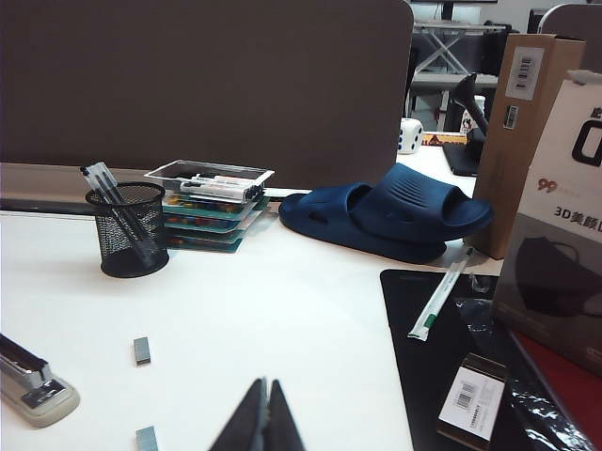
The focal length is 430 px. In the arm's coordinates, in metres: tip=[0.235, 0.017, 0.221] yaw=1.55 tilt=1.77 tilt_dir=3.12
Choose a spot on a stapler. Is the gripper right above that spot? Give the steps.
Stapler: pixel (42, 398)
Where the gripper would land: below the image
Offset right in the image: about -0.201 m
Offset up in the image: about 0.193 m
Image right, in the arm's axes = (cos(yaw), sin(yaw)) = (cos(1.55), sin(1.55)) = (0.021, 1.000)
Image up, in the arm's axes = (-sin(yaw), cos(yaw)) = (-1.000, 0.021)
Move = offset right * image right + offset up * image up = -0.201 * (0.021, 1.000) + 0.193 * (-1.000, 0.021) = (-0.197, -0.197) m
Goal = tip + move = (0.235, 0.017) + (-0.197, -0.197) = (0.038, -0.180) m
Distance to move = sqrt((-0.197)^2 + (-0.197)^2) = 0.279 m
Lined up (within 0.02 m)? 0.279 >= 0.02, so no
